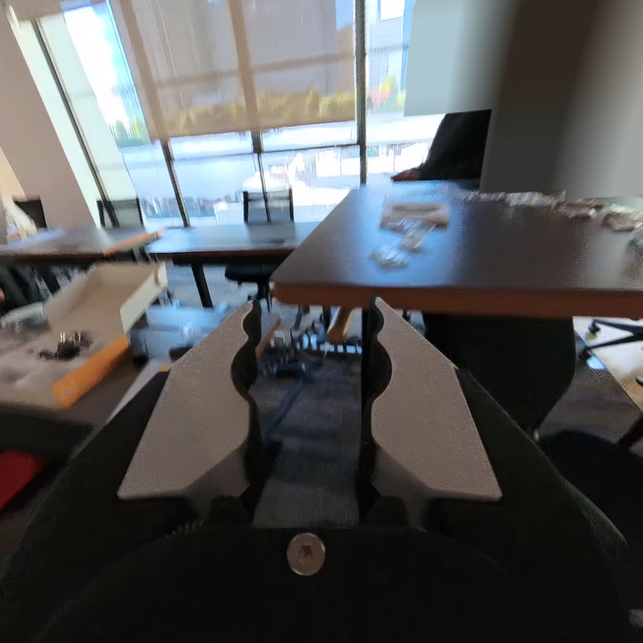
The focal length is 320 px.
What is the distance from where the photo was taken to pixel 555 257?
1.260 feet

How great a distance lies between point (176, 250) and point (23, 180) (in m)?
4.031

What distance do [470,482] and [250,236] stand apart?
7.577ft

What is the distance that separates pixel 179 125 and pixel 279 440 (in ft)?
13.044

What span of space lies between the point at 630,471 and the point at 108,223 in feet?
12.447

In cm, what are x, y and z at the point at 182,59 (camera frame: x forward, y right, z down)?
(352.0, -150.1, -281.3)

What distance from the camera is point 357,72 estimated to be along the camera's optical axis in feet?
10.759

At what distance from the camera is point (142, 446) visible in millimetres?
70

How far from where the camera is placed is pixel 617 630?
45 mm

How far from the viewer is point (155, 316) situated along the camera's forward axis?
4.562ft

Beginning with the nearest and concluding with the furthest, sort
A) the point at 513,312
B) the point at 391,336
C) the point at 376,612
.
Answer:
the point at 376,612 < the point at 391,336 < the point at 513,312

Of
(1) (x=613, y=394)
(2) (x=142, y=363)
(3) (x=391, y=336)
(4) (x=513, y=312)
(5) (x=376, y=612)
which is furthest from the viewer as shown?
(1) (x=613, y=394)

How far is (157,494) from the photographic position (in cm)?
6.1

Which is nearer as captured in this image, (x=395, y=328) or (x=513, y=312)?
(x=395, y=328)

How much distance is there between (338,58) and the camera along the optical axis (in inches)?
128.10

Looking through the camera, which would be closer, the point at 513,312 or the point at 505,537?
the point at 505,537

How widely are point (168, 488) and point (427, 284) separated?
32.9cm

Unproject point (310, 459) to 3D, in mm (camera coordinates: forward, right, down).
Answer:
(1507, -57, 659)

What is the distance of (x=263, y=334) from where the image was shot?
1.185 metres

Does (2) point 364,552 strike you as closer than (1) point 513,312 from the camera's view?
Yes

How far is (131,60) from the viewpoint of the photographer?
362.4cm

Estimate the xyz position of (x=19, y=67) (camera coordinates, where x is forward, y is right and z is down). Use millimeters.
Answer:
(3600, -3365, -2814)

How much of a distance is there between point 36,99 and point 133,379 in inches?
186.34
